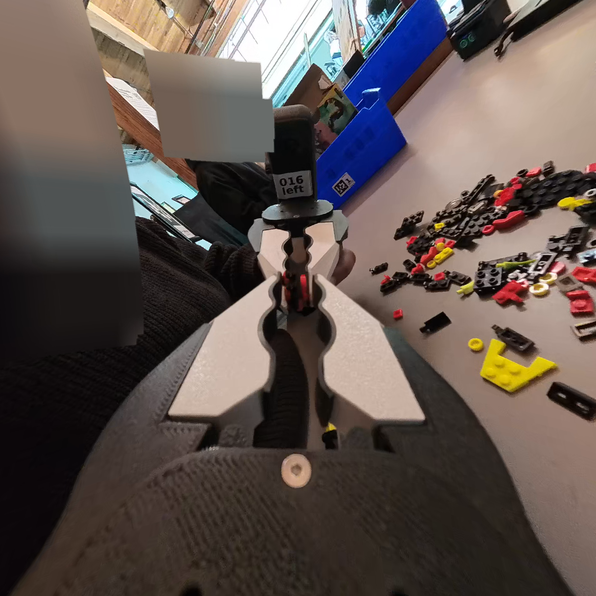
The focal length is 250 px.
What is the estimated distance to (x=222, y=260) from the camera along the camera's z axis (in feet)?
1.42

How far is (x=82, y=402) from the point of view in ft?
0.53

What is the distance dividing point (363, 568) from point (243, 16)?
7.11 meters

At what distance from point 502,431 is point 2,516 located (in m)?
0.26

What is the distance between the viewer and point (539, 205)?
0.19m

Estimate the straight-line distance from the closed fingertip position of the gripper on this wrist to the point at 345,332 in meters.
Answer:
0.07

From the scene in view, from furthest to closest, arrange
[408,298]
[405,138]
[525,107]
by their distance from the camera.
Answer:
[405,138]
[525,107]
[408,298]

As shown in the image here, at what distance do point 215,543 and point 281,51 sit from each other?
6.45m

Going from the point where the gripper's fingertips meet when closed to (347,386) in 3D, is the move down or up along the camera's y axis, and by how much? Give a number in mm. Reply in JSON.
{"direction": "down", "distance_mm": 40}

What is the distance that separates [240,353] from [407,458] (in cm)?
5.3

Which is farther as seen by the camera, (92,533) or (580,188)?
(580,188)

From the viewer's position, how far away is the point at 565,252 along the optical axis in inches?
5.99

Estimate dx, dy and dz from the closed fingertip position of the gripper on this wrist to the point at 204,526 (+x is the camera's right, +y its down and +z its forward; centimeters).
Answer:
(-1.6, 5.3, -11.0)

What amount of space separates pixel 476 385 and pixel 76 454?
243mm

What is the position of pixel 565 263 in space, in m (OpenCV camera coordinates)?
(0.164, -0.021, 0.153)

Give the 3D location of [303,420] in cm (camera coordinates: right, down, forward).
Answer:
(0.5, 11.5, 23.5)

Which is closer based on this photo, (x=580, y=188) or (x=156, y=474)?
(x=156, y=474)

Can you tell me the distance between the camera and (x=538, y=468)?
11.3 cm

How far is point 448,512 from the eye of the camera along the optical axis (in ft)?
0.15

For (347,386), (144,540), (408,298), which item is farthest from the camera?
(408,298)

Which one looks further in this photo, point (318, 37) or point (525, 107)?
point (318, 37)

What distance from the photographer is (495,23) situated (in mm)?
424

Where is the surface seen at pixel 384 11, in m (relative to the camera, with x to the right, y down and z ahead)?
(1.209, -4.024, 3.510)

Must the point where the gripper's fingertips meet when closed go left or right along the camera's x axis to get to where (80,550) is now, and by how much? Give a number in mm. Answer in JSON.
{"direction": "left", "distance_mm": 37}

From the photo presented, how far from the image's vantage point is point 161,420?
6.3cm

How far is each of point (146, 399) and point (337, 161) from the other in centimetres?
52.8

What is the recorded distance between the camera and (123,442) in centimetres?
5.8
